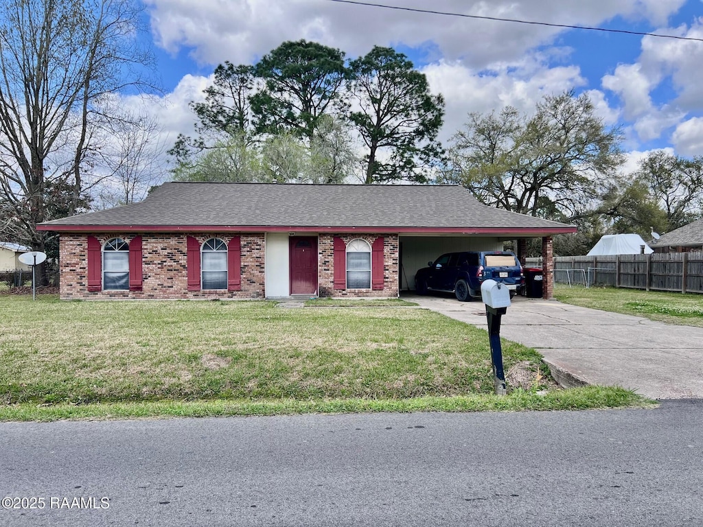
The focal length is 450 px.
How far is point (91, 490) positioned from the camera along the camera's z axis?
287 cm

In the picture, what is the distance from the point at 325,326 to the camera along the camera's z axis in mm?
8547

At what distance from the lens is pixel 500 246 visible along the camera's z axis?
728 inches

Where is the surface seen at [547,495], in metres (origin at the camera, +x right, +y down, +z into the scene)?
(1.21, 1.44, 2.76)

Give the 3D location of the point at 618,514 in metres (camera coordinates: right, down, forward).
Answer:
(1.52, 1.43, 2.54)

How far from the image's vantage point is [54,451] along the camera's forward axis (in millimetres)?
3529

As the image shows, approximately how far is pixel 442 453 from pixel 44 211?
21.8 m

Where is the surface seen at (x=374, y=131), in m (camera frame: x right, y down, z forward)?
(1.85, -10.65, 35.94)

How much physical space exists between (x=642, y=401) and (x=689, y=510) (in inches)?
88.8

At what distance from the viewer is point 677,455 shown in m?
3.36

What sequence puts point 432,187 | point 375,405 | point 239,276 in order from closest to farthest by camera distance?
point 375,405
point 239,276
point 432,187

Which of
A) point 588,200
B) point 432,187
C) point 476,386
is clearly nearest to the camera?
point 476,386

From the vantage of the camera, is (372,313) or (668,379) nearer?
(668,379)

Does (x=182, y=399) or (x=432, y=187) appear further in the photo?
(x=432, y=187)

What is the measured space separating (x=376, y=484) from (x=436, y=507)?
0.45 m

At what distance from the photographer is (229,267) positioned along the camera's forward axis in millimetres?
14578

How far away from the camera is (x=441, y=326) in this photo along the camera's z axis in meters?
8.54

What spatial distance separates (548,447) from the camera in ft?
11.6

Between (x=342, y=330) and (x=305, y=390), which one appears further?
(x=342, y=330)

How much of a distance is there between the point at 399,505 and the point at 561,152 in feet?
113

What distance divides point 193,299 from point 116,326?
231 inches

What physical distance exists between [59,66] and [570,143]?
31.4m

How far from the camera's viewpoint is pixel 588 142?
31.9 metres
